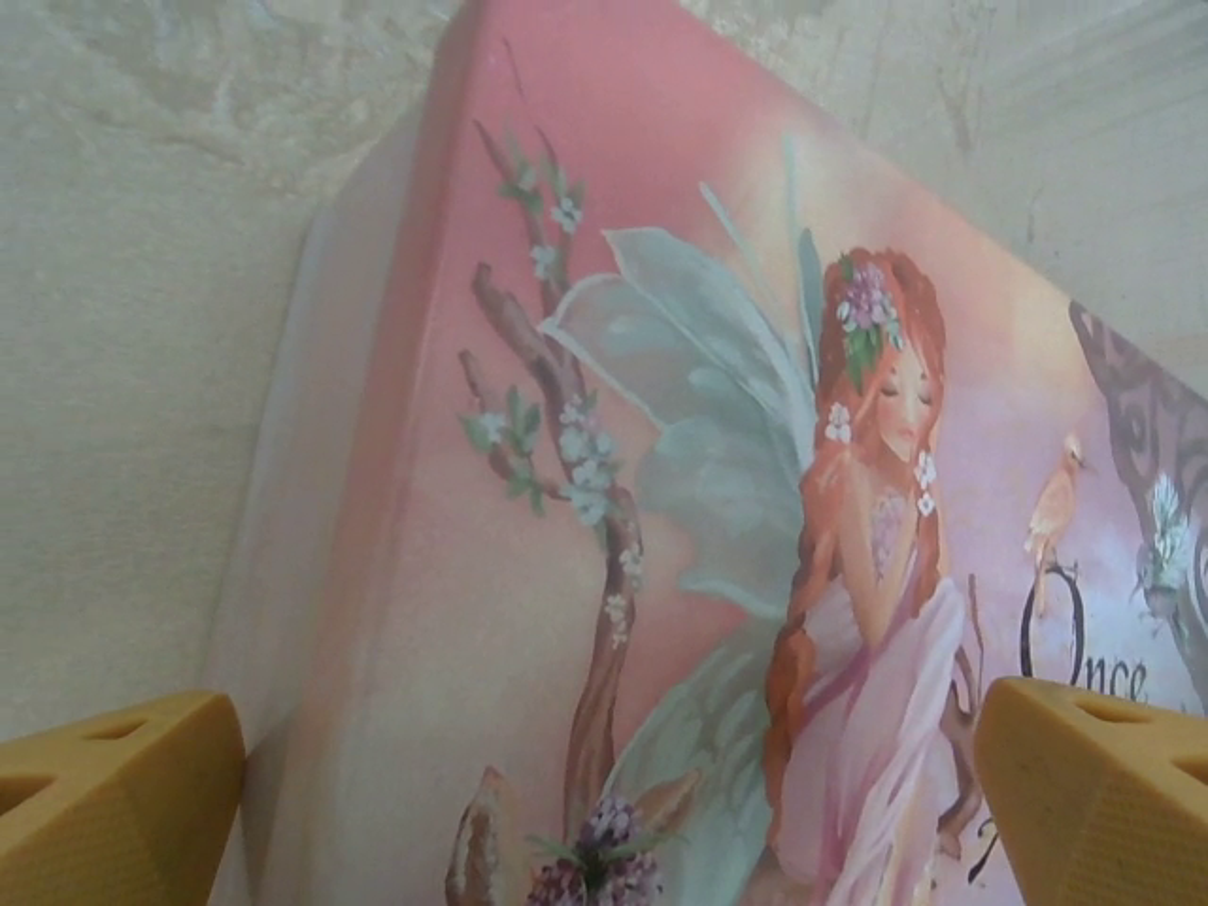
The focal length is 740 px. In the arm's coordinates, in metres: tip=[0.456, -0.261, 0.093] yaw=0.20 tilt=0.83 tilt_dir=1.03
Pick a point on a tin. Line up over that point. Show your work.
Tin: pixel (567, 472)
Spot straight below the gripper: (602, 716)
Offset right in the image ≈ -0.017 m
Offset up in the image ≈ 0.029 m
Image right, in the arm's axes = (cos(yaw), sin(yaw)) = (cos(0.20), sin(0.20)) = (0.980, 0.199)
Image up, in the arm's axes = (-sin(yaw), cos(yaw)) = (-0.199, 0.980)
Move = offset right × image right + offset up × image up = -0.017 × (0.980, 0.199) + 0.029 × (-0.199, 0.980) = (-0.022, 0.025) m
Goal = tip + move = (0.456, -0.261) + (-0.022, 0.025) = (0.434, -0.236) m
Length of the move = √((-0.022)² + 0.025²) = 0.033 m
Lined up before the move (within 0.02 m)? 0.033 ≥ 0.02, so no
